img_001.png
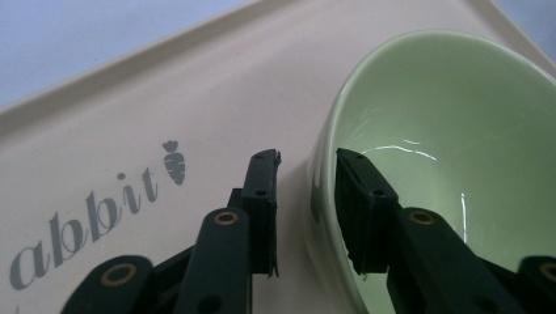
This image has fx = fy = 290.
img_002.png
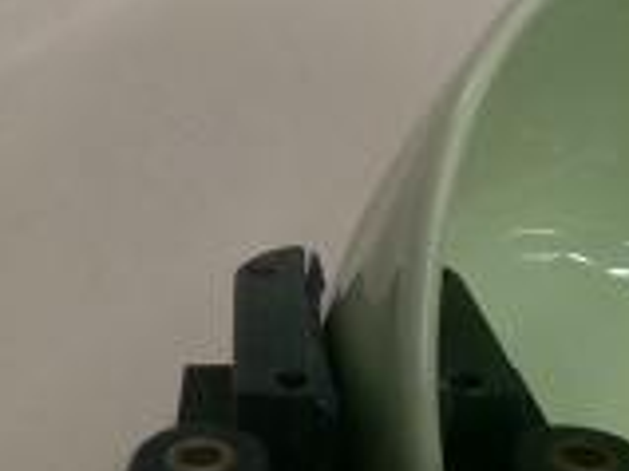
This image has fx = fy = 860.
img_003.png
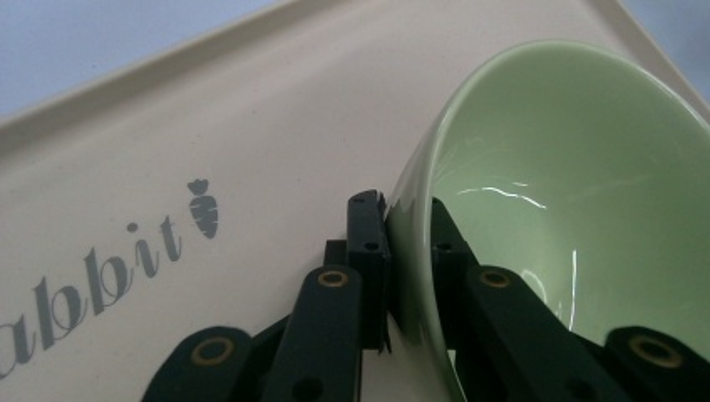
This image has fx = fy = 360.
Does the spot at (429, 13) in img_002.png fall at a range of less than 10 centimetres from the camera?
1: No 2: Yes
1
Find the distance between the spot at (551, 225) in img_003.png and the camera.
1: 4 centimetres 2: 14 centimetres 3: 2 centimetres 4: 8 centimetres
2
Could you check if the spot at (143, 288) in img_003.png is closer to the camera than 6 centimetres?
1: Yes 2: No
2
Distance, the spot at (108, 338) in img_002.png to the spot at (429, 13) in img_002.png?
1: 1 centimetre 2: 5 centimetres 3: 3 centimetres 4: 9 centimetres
4
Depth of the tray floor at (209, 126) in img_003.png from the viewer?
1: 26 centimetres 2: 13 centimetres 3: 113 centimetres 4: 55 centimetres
2
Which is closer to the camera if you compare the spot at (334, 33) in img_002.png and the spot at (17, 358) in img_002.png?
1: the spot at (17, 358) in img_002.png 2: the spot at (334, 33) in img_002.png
1
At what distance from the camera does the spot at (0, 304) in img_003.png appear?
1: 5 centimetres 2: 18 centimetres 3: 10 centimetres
3
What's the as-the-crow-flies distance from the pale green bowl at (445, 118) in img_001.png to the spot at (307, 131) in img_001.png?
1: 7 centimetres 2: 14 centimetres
1
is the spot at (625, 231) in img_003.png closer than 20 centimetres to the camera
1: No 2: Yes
2
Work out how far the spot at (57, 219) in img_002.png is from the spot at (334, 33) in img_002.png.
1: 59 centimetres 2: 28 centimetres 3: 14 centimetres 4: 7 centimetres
4
